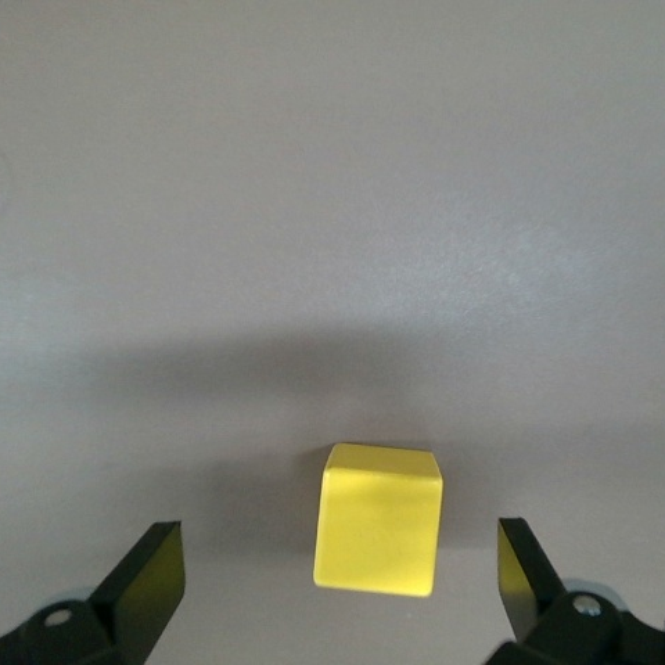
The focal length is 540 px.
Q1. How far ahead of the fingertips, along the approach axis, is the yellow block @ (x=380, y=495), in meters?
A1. about 0.057 m

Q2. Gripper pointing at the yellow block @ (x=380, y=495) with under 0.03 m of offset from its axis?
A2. yes

